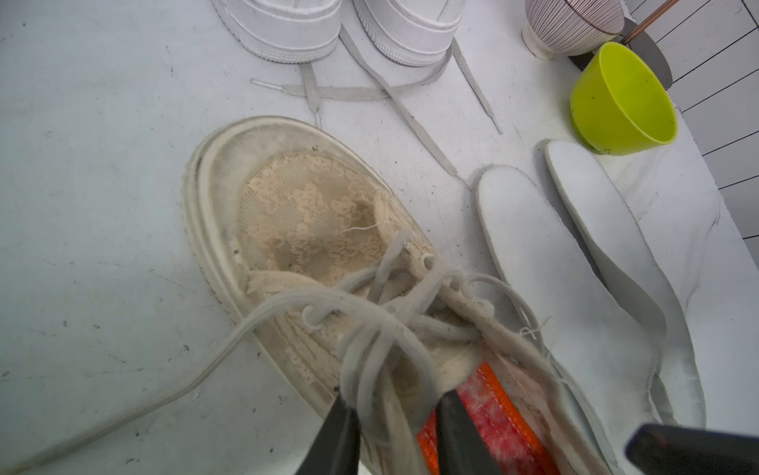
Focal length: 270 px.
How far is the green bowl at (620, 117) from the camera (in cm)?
24.7
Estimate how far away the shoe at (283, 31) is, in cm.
17.0
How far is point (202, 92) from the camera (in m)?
0.155
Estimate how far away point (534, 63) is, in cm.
30.1
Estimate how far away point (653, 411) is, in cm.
19.2
